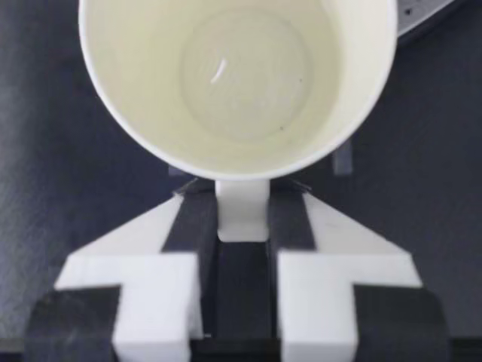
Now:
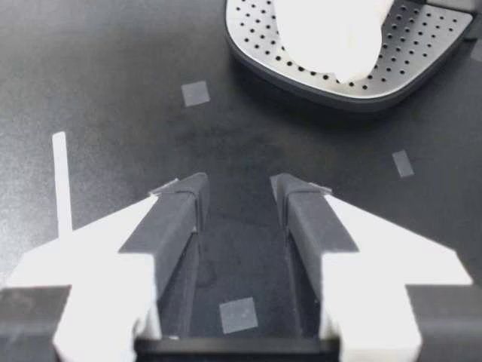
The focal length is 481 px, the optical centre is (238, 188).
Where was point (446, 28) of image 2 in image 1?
out of view
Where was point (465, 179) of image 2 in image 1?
[414, 194]
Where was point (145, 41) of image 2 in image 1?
out of view
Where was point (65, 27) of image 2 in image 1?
out of view
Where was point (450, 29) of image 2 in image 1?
out of view
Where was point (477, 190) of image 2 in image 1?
[426, 212]
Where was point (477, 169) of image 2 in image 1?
[436, 183]
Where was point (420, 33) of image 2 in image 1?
out of view
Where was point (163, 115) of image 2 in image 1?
[48, 28]
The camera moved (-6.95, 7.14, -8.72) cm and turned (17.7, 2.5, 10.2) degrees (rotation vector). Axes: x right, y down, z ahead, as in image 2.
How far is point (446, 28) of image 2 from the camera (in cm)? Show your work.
Match in image 1: out of view, so can't triangulate
Estimated depth: about 33.8 cm
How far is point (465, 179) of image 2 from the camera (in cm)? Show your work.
Match in image 1: (414, 194)
Lens distortion: small
Corrected for the turn = (414, 194) rotated by (-17.7, -2.5, -10.2) degrees = (409, 315)
Disparity in y = 315 - 179 = 136 px
Pixels from centre = 315 - 188 = 127 px
Depth = (focal length * move down - pixels from centre * move ahead) / disparity = (481 * 7.14 - 127 * (-8.72)) / 136 = (3434.34 - (-1107.44)) / 136 = 4541.78 / 136 = 33.4 cm
